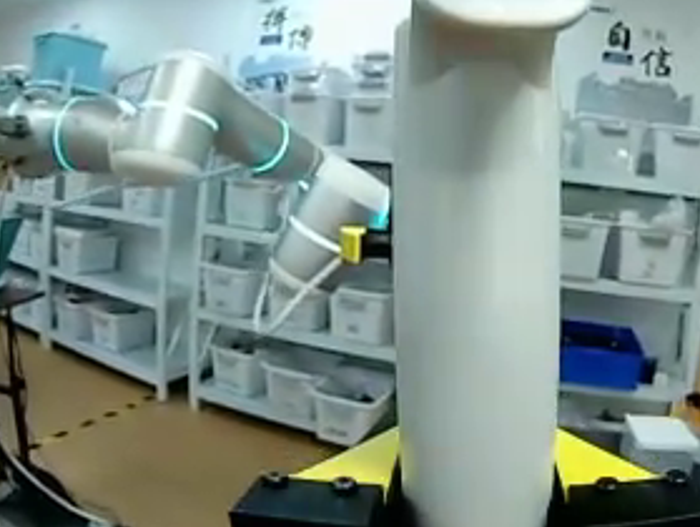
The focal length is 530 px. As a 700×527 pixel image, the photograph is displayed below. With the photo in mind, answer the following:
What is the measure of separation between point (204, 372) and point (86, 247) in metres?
1.100

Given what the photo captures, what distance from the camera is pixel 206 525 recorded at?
167.8cm

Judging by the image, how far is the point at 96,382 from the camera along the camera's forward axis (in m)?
2.811

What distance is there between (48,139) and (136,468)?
5.467 feet

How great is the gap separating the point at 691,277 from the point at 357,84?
1.785 metres

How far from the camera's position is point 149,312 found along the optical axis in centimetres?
324.3

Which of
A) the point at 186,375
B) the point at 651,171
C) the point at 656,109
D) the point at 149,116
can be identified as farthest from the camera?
the point at 186,375

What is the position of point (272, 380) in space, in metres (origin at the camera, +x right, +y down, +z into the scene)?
(-0.386, 0.550, 2.484)

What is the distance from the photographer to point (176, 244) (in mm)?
3071

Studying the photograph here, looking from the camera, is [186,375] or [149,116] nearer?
[149,116]

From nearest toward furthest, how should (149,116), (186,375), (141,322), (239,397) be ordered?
(149,116), (239,397), (186,375), (141,322)

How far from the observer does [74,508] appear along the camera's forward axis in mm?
1016

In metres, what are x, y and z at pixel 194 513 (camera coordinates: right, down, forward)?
(-0.616, 0.899, 1.745)

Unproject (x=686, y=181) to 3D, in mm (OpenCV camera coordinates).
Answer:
(1296, -319, 1747)

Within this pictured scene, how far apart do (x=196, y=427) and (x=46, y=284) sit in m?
1.625

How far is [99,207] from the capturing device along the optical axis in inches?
115.68

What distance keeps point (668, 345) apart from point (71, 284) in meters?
3.750

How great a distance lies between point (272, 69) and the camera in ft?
9.808

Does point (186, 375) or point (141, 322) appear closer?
point (186, 375)

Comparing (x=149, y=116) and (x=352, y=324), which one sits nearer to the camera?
(x=149, y=116)

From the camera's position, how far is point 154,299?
9.084 feet

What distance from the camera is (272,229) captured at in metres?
2.552

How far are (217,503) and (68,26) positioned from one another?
12.957 feet
